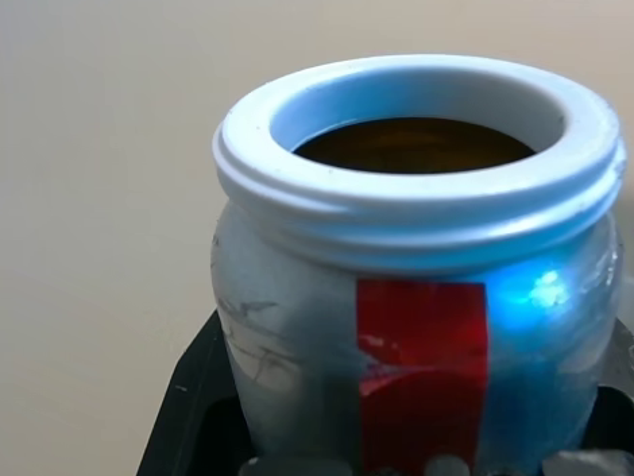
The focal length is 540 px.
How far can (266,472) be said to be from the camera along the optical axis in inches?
2.43

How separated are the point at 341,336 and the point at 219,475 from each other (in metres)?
0.034

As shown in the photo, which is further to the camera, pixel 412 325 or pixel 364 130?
pixel 364 130

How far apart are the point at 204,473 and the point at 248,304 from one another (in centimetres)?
2.6

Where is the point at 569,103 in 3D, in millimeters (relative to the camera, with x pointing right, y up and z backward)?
(36, 19, -73)

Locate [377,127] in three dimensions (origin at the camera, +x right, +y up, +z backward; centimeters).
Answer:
(1.1, 1.9, -9.3)

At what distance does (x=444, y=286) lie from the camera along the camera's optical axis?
0.060m

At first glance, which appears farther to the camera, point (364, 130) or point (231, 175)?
point (364, 130)

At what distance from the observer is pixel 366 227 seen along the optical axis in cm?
5.8

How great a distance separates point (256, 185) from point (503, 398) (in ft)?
0.129

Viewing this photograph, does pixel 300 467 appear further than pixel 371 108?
No

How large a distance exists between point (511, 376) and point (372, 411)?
0.017 m

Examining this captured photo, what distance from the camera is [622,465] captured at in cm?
5.7

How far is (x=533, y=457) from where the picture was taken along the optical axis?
6.8 cm

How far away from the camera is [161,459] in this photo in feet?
0.238

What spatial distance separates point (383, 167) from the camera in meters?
0.093

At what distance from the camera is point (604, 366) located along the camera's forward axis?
3.01 inches

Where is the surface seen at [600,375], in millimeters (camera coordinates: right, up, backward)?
(42, -20, -74)

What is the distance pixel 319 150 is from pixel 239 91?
0.392 meters

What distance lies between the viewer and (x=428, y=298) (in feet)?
0.198
